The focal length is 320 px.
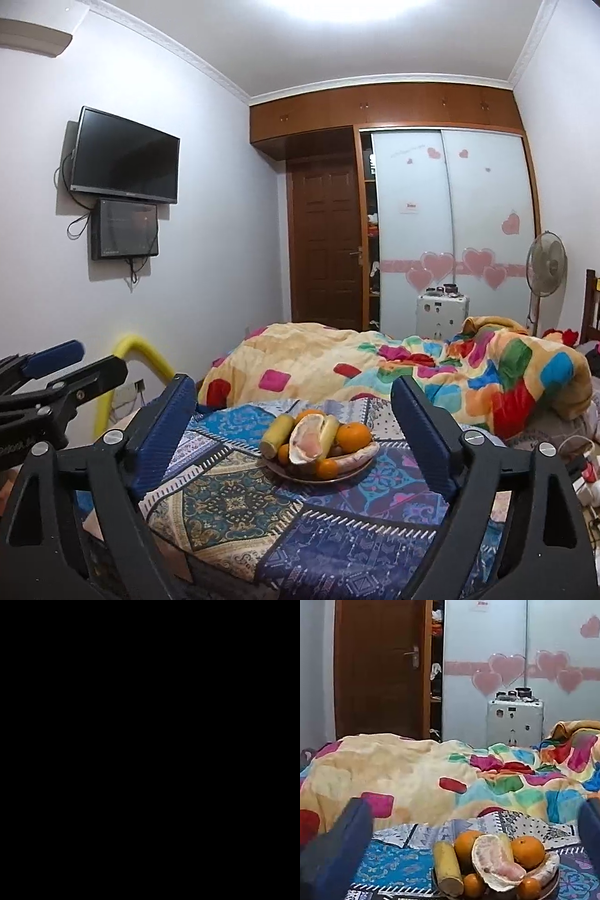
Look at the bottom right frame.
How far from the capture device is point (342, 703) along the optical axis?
2897 millimetres

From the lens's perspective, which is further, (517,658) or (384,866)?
(517,658)

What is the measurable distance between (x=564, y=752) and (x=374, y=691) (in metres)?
2.043

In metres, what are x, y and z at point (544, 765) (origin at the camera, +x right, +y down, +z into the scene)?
(0.384, 0.067, 1.276)

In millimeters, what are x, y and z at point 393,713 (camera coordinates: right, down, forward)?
(-517, -327, 2908)

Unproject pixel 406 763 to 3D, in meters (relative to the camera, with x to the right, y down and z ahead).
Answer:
(-0.145, 0.047, 1.062)

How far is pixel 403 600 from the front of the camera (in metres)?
2.657

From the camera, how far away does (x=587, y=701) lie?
2314 millimetres

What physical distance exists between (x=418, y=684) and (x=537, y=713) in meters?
1.271

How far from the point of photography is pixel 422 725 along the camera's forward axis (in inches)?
92.49

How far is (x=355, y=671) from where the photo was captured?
9.266ft

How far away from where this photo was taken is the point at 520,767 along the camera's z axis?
1209 millimetres

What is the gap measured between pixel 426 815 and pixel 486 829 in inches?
6.32

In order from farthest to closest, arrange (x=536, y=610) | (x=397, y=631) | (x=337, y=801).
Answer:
(x=397, y=631)
(x=536, y=610)
(x=337, y=801)

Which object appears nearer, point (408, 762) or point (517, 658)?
point (408, 762)

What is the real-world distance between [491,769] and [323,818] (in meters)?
0.630

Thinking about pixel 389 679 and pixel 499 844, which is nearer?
pixel 499 844

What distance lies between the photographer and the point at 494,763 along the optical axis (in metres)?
1.232

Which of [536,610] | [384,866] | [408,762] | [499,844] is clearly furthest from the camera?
[536,610]

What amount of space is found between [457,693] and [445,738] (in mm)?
347

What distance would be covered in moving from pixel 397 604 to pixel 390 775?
7.279ft

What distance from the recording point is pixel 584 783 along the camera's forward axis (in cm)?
96.5

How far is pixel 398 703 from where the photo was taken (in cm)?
288.5
